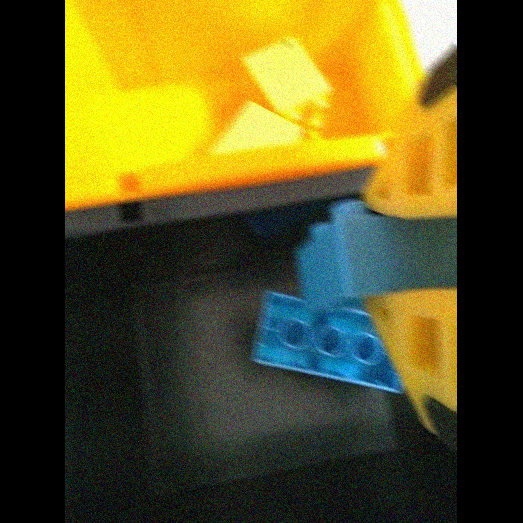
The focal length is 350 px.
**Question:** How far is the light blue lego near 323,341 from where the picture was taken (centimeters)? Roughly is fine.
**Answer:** 16 centimetres

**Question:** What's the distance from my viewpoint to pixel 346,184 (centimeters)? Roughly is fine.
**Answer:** 11 centimetres

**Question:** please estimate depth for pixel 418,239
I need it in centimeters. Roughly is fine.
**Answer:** 8 centimetres

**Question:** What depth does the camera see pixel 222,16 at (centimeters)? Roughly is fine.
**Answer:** 17 centimetres

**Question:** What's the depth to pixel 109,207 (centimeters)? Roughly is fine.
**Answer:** 11 centimetres

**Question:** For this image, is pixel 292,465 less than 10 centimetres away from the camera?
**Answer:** Nope

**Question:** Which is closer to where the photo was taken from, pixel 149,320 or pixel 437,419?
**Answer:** Pixel 437,419

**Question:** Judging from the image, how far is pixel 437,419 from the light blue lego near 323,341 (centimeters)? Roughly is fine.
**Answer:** 10 centimetres

